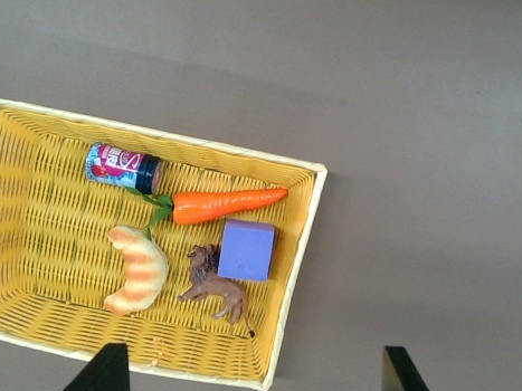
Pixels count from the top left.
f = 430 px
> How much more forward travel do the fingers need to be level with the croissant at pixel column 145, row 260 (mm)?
362 mm
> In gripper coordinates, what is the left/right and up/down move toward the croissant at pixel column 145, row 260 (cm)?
left 16.1 cm, down 5.9 cm
